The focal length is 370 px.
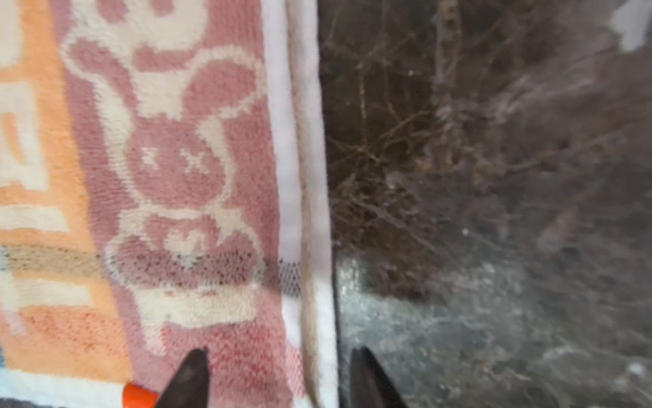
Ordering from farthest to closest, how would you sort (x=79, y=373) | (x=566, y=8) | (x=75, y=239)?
(x=79, y=373), (x=75, y=239), (x=566, y=8)

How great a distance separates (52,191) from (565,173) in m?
0.15

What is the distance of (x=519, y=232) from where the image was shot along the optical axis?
0.11 m

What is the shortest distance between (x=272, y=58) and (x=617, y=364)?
121 mm

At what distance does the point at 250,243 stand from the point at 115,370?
75 mm

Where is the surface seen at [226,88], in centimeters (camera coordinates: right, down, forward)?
(-2.7, -2.9, 9.4)

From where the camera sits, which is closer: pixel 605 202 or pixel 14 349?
pixel 605 202

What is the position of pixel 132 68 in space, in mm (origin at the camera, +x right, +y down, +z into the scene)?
(-54, -35, 93)

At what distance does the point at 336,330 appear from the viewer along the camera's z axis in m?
0.12

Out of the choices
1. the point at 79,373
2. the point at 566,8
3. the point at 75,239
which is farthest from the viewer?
the point at 79,373

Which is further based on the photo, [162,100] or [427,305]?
[427,305]

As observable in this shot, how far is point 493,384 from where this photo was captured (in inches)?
4.90

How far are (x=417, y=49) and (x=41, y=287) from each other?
14.5 centimetres

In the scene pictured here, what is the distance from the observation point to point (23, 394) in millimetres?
154

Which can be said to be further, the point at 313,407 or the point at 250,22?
the point at 313,407

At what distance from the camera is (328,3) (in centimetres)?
9.1

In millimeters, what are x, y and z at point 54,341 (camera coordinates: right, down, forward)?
(-103, 48, 132)

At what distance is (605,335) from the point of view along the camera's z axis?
0.11m

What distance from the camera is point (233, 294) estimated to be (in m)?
0.12

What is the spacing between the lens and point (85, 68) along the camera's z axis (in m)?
0.09

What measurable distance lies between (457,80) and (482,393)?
89 millimetres

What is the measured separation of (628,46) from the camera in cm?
8.8

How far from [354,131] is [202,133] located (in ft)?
0.14
